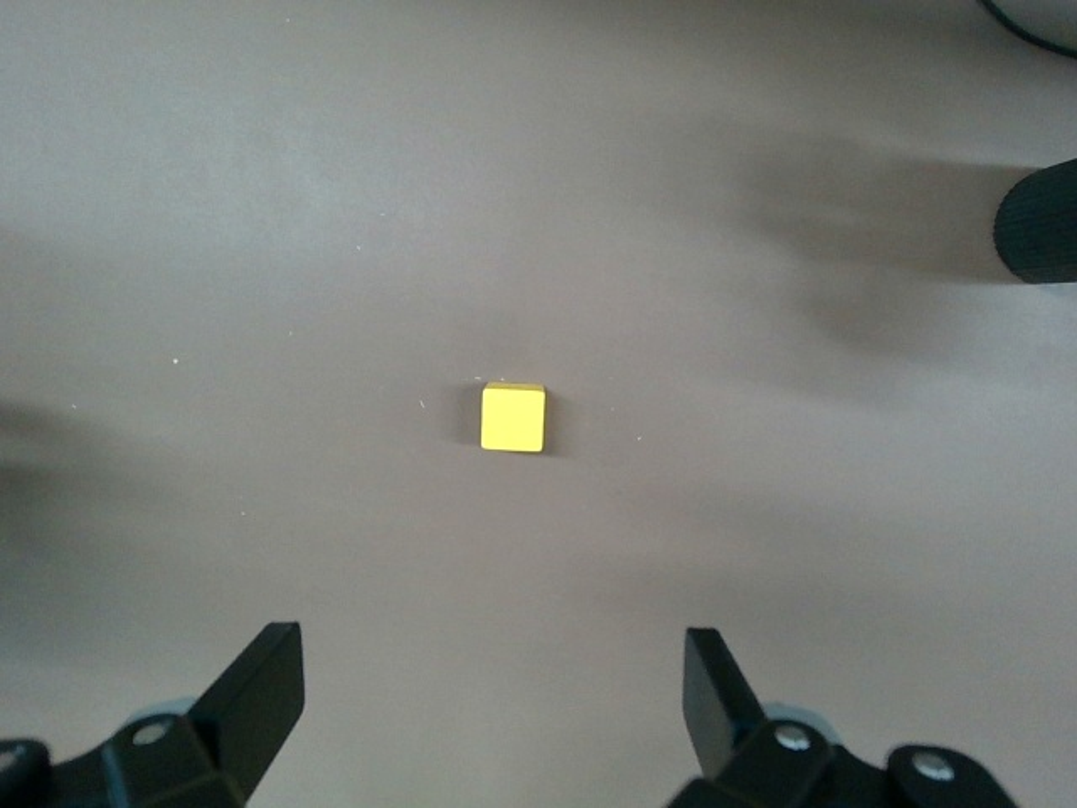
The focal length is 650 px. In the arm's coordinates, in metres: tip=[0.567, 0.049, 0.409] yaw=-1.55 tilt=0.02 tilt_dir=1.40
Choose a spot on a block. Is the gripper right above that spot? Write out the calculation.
Block: pixel (515, 419)
Spot straight below the gripper: (532, 429)
Offset right in the picture ≈ -0.014 m
Offset up in the picture ≈ 0.008 m
Picture right, in the arm's axes = (cos(yaw), sin(yaw)) = (cos(-1.55), sin(-1.55)) = (0.021, -1.000)
Picture up, in the arm's axes = (-sin(yaw), cos(yaw)) = (1.000, 0.021)
Move = offset right · picture right + offset up · picture up = -0.014 · (0.021, -1.000) + 0.008 · (1.000, 0.021) = (0.008, 0.014) m
Goal = tip + move = (0.567, 0.049) + (0.008, 0.014) = (0.575, 0.063) m
Length of the move = √(0.008² + 0.014²) = 0.016 m
Lined up (within 0.02 m)? 0.016 < 0.02, so yes
